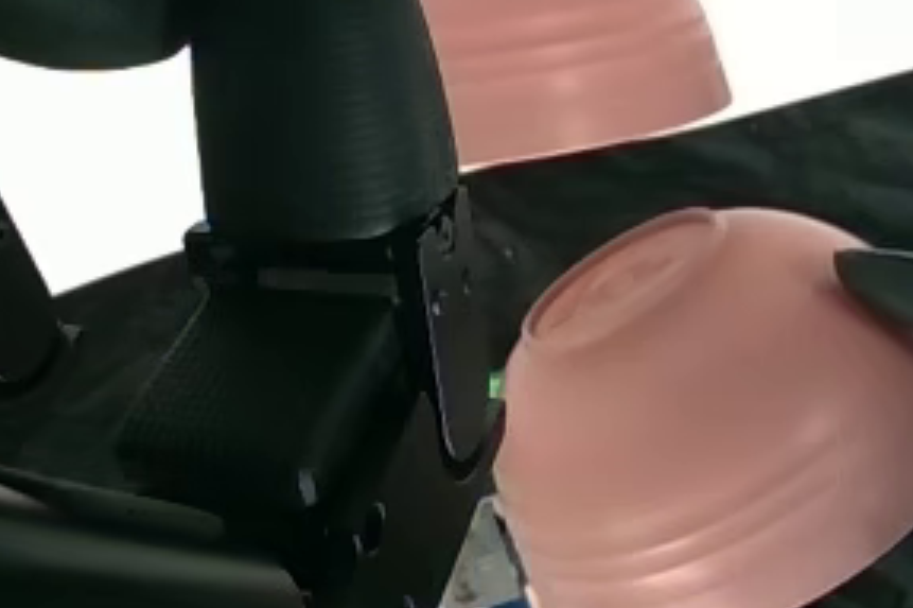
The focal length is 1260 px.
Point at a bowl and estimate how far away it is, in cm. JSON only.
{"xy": [726, 437], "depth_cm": 27.8}
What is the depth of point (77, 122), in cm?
43.2
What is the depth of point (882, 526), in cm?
26.4
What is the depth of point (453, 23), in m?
0.273
